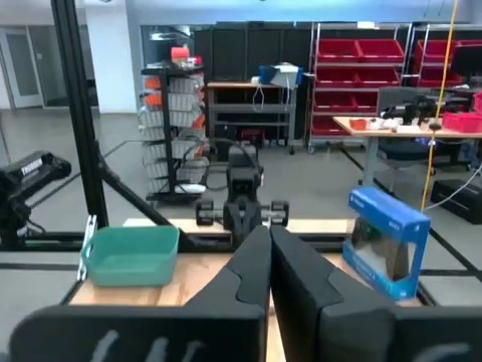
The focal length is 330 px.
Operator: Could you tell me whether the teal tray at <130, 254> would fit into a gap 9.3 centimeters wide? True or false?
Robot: false
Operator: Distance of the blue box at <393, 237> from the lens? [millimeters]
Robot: approx. 602 millimeters
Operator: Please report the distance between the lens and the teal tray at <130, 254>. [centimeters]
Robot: approx. 77.7 centimeters
